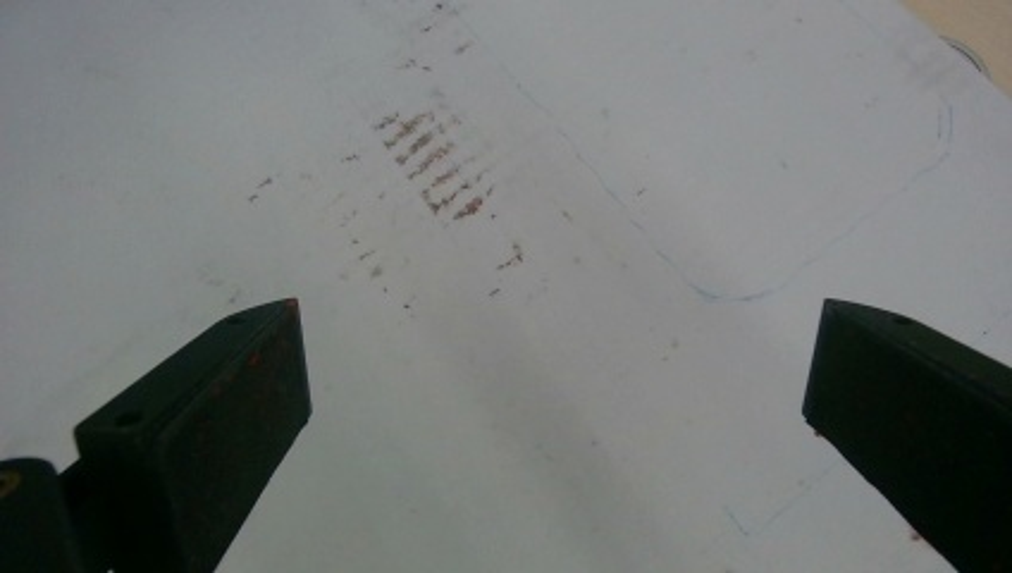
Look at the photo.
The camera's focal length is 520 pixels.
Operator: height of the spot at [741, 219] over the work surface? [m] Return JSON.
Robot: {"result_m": 0.00}
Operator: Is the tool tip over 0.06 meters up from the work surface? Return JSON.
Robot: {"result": true}
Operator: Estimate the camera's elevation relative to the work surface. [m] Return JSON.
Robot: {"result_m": 0.24}
